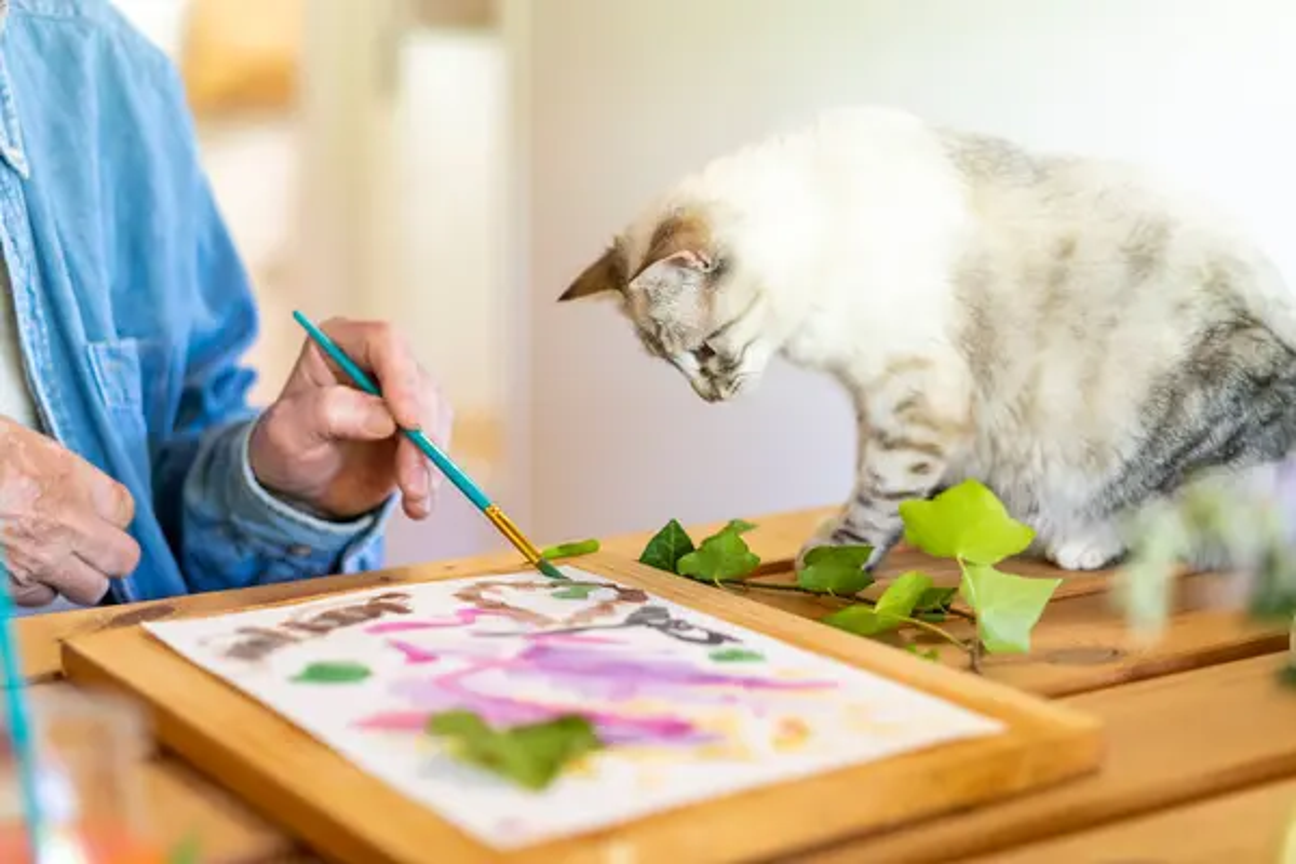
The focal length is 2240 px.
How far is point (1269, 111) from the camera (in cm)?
123.9
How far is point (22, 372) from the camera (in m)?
1.40
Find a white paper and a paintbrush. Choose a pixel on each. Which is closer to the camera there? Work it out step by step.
White paper: pixel (560, 666), depth ≈ 94.1 cm
Paintbrush: pixel (437, 456), depth ≈ 121.0 cm
Compare the depths: 94.1 < 121.0
Closer to the camera: white paper
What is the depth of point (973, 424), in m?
1.19
